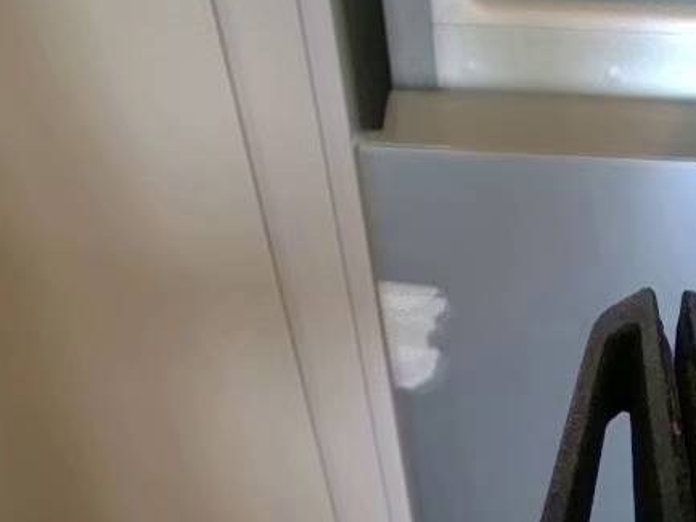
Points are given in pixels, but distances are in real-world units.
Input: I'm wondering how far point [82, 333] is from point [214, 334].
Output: Close to 106 mm.
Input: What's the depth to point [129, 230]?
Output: I'd estimate 801 mm.
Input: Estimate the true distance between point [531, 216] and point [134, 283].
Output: About 347 mm apart.
